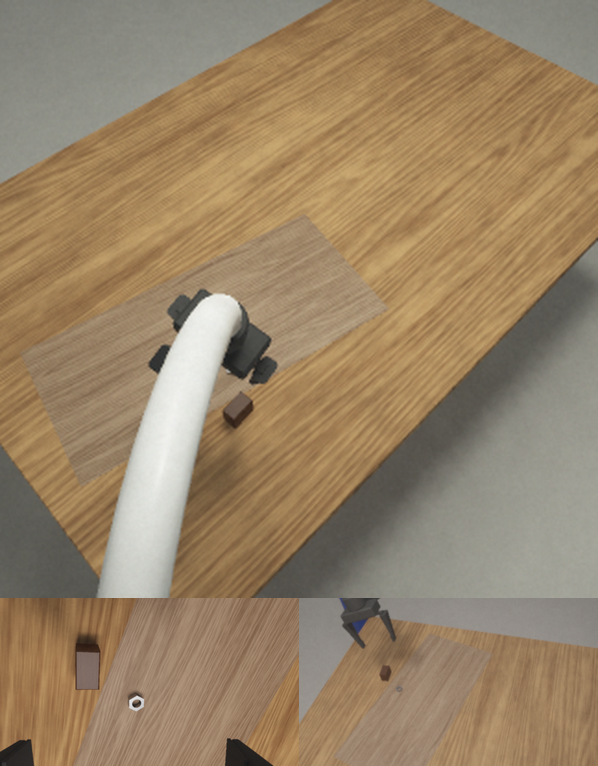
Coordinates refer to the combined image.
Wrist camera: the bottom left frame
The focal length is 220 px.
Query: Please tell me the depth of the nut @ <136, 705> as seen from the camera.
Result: About 29.5 centimeters
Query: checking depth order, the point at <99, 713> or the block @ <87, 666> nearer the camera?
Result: The block @ <87, 666>
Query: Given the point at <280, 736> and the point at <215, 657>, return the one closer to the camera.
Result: The point at <215, 657>
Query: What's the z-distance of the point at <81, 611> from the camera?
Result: About 24.1 centimeters
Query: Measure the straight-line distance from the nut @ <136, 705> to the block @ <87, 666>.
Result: About 9.4 centimeters
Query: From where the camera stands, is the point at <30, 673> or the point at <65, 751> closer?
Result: The point at <30, 673>
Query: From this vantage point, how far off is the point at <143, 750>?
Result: About 33.1 centimeters
